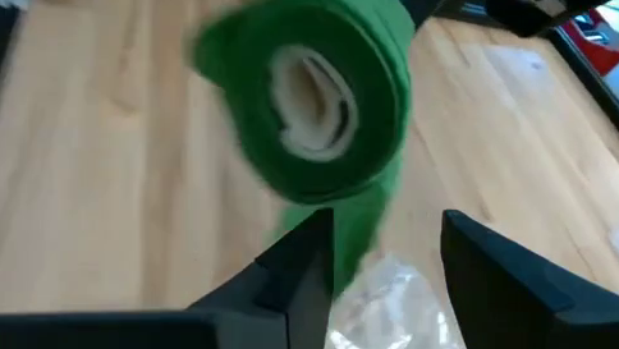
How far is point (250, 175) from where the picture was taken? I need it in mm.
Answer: 340mm
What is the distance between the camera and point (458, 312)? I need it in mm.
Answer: 91mm
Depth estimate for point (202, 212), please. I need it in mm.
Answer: 311mm
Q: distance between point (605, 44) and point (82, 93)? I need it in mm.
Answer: 2823mm
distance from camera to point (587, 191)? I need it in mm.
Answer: 455mm
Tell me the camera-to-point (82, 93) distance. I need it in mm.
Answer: 340mm
